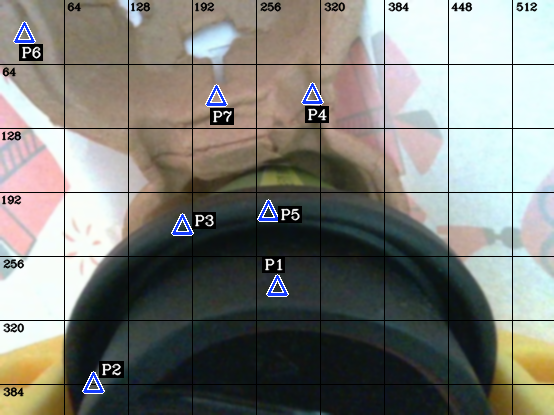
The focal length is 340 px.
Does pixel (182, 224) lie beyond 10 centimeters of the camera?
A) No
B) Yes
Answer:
A)
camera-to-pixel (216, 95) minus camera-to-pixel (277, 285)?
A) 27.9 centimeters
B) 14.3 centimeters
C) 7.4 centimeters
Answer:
C)
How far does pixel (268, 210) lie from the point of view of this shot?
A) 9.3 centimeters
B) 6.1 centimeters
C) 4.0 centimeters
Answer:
B)
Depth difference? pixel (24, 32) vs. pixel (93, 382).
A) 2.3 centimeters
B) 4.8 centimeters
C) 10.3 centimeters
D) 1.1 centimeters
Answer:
B)
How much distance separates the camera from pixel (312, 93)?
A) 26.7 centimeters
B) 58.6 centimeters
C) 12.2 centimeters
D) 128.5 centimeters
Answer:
C)
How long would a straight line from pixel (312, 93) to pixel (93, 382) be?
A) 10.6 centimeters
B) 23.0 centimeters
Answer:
A)
